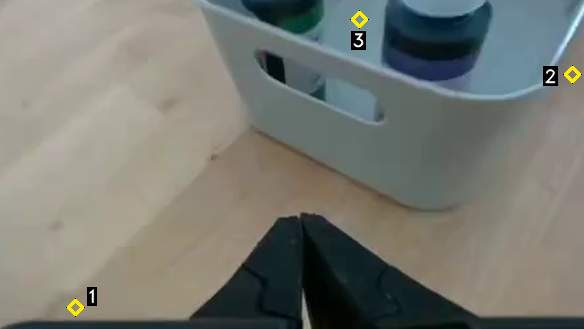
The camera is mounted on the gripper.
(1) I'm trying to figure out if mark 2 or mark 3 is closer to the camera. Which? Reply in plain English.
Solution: In the depth comparison of mark 2 and mark 3, the closer one is mark 2.
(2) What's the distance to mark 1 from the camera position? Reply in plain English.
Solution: The camera is separated from mark 1 by 18.4 centimeters.
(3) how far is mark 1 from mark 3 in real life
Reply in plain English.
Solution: Between mark 3 and mark 1, the distance is 22.8 centimeters.
